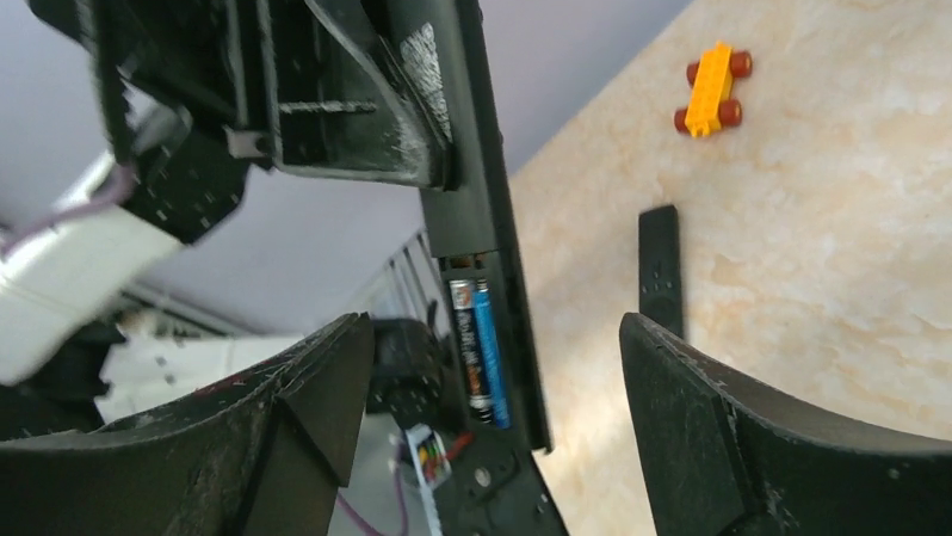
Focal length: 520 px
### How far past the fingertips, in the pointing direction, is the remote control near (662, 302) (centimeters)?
Approximately 18.3 centimeters

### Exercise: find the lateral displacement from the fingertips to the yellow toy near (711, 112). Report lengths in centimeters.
20.8 centimeters to the right

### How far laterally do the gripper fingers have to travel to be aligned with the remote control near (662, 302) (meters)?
0.144 meters to the right

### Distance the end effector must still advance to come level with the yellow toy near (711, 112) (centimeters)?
Approximately 35.2 centimeters

